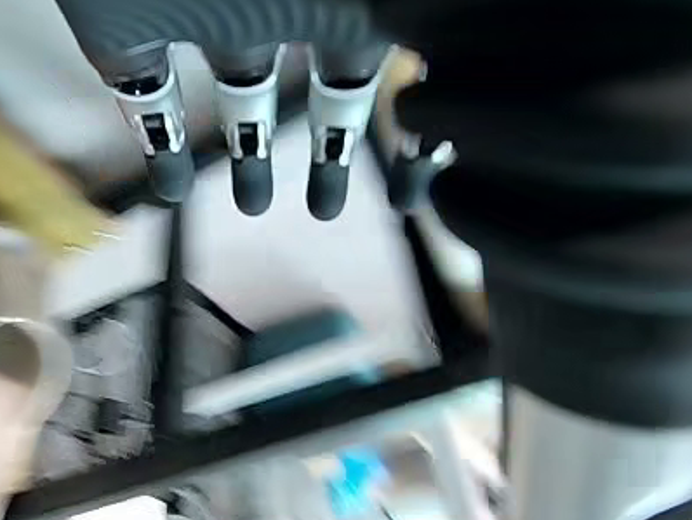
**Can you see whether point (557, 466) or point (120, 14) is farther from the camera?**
point (557, 466)

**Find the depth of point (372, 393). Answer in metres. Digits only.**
0.292

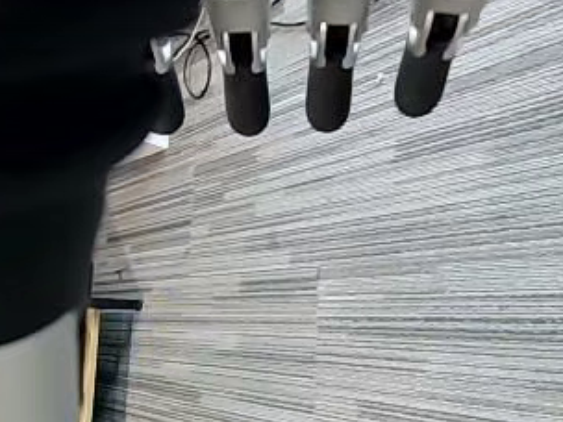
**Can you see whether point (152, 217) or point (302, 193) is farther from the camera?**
point (152, 217)

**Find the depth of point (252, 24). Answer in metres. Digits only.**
0.152

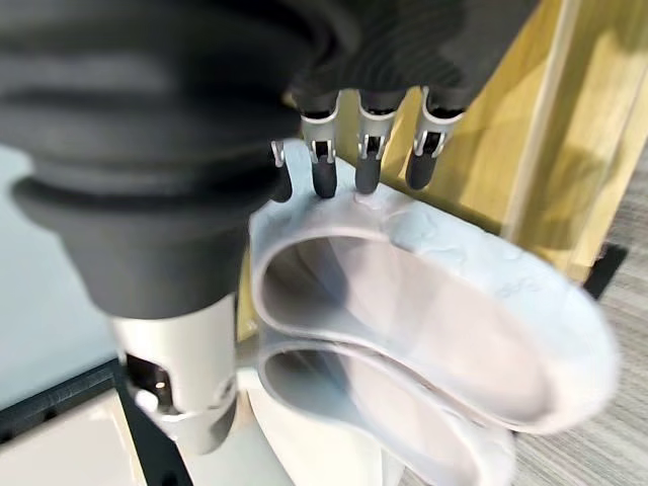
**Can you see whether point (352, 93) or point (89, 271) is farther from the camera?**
point (352, 93)

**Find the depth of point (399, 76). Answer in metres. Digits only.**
0.065

